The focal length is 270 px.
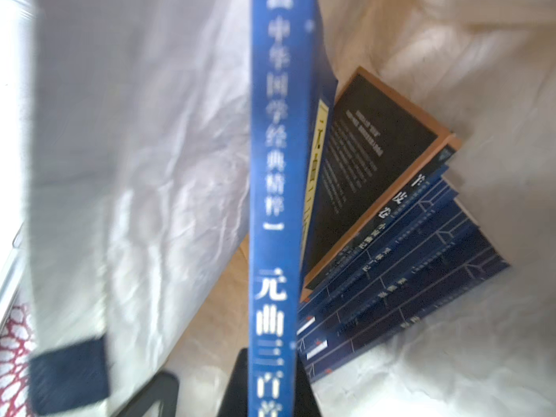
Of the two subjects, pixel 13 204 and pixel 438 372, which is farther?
pixel 13 204

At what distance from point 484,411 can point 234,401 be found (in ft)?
0.459

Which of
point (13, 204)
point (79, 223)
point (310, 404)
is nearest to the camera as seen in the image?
point (310, 404)

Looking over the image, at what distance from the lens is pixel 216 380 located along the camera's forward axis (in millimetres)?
214

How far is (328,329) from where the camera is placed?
0.220 meters

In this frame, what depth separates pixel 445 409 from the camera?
147mm

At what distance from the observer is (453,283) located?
161 millimetres

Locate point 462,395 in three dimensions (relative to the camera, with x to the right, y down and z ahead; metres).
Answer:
(0.099, 0.094, 0.144)

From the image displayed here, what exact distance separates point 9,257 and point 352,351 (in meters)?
0.606

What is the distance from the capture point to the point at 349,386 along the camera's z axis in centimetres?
19.9

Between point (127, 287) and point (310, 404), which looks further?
point (127, 287)

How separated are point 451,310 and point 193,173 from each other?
165mm

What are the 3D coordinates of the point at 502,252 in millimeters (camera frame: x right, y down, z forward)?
(125, 23, 152)

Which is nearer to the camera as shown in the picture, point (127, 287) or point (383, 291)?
point (127, 287)

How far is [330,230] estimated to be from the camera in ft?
0.710

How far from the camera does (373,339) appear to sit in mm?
190

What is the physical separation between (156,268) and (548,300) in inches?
7.38

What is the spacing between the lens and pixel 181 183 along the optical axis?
109 mm

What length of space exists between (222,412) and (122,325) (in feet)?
0.272

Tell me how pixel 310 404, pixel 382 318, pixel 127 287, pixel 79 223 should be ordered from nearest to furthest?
pixel 310 404
pixel 79 223
pixel 127 287
pixel 382 318

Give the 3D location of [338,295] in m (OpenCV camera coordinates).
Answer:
(0.049, 0.067, 0.218)

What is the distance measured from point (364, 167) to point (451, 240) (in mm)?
75

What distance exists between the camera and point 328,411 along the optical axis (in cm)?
20.7
